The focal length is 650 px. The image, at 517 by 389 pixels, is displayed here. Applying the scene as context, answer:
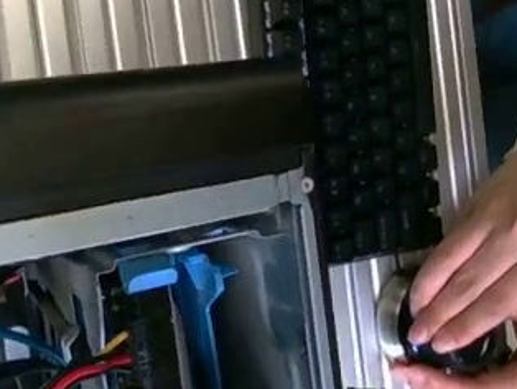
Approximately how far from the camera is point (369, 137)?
40.7 cm

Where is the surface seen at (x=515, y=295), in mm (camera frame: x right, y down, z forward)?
(150, 59, 397)

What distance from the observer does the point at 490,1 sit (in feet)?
2.248

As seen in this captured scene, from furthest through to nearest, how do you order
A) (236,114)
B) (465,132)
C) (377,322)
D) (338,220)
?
(465,132) → (377,322) → (338,220) → (236,114)

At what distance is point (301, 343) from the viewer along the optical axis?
0.236m

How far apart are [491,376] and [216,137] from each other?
33.5cm

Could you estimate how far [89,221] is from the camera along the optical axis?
0.588 ft

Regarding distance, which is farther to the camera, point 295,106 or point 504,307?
point 504,307

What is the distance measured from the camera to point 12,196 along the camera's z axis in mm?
167

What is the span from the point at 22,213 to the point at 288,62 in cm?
9.9

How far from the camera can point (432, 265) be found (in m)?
0.418

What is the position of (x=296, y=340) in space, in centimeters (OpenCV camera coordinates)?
(1.4, 5.3, 24.1)

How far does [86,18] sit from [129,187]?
197 millimetres

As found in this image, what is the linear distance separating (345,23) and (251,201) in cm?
22.4

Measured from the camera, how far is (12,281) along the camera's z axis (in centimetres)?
23.2

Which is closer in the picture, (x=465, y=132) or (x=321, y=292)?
(x=321, y=292)

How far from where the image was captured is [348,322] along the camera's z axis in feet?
1.454
